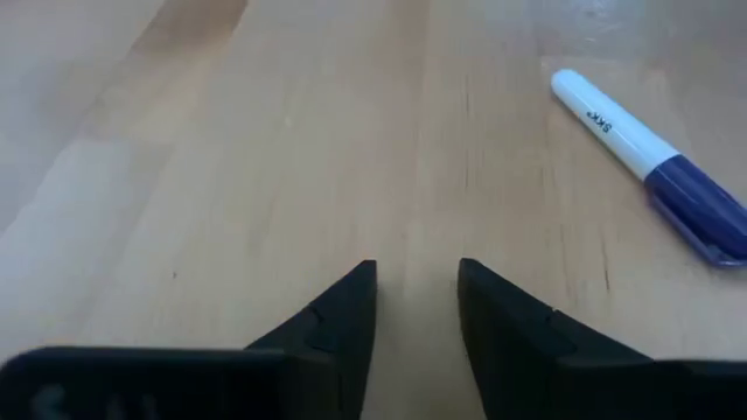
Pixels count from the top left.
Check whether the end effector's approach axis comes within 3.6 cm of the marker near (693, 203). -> No
